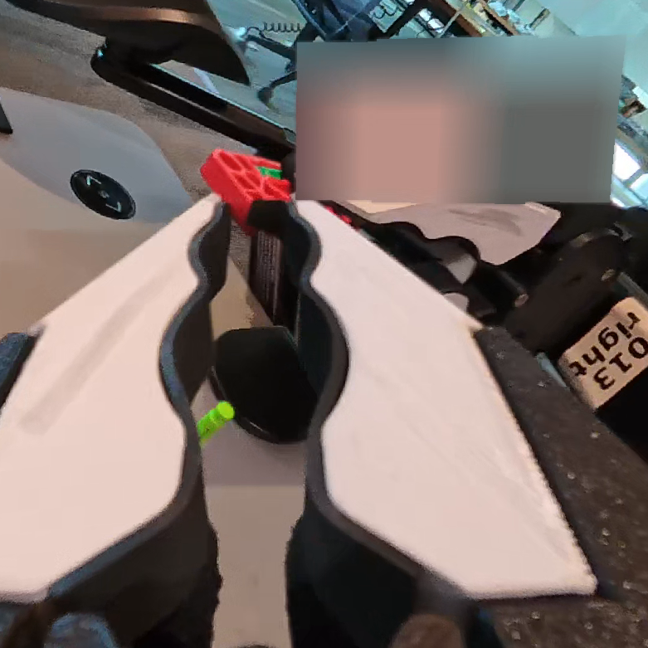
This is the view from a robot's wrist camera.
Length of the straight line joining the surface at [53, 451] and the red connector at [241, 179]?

Straight line: 9.5 centimetres.

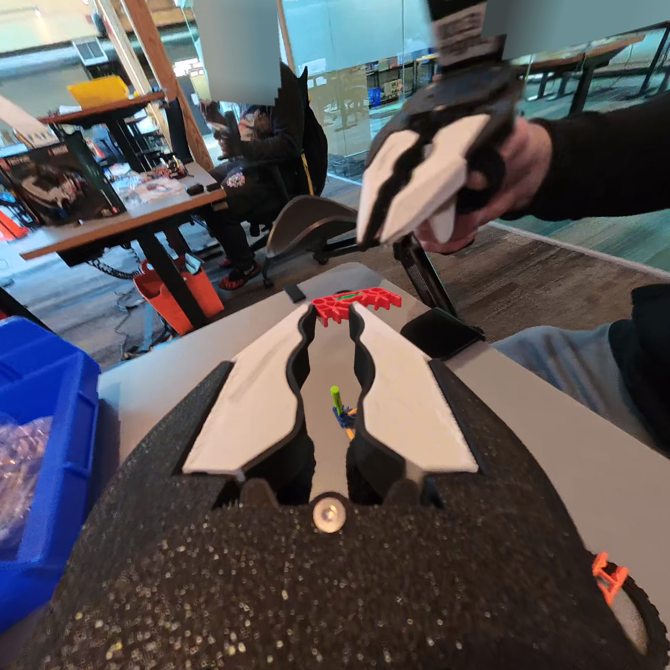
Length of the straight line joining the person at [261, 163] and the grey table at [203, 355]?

Straight line: 136.5 centimetres.

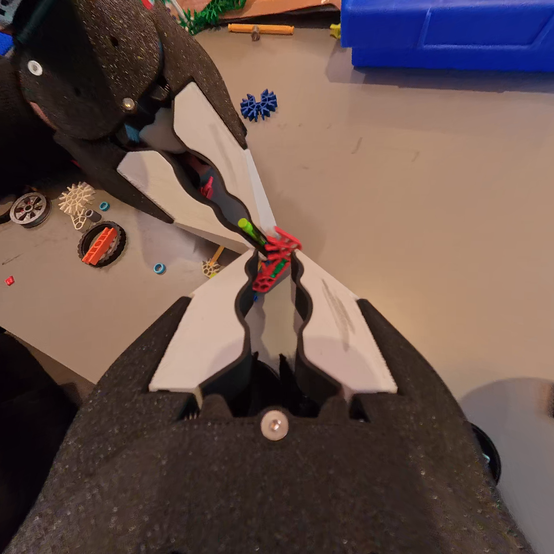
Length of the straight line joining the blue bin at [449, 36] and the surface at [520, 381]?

Straight line: 24.5 centimetres.

